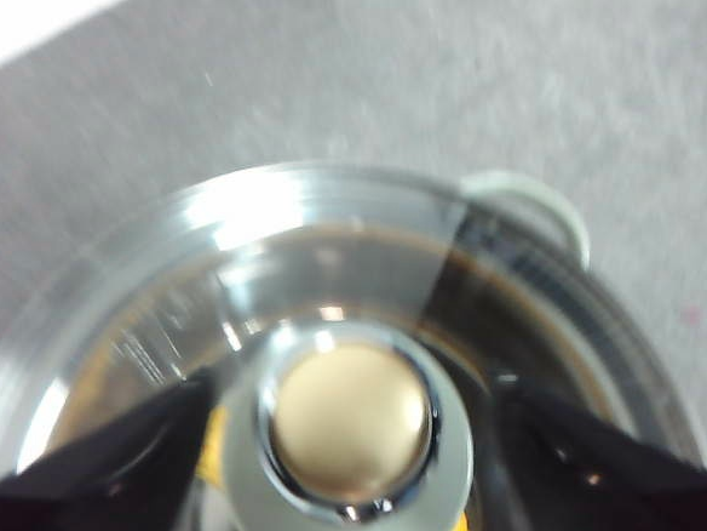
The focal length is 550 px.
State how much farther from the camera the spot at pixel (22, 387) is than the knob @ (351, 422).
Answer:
That's about 0.055 m.
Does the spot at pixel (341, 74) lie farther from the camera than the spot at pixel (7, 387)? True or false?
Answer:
true
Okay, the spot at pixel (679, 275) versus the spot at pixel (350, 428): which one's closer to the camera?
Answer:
The spot at pixel (350, 428) is in front.
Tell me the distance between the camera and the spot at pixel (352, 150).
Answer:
Maybe 0.427 m.
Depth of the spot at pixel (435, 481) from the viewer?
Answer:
The depth is 0.146 m.
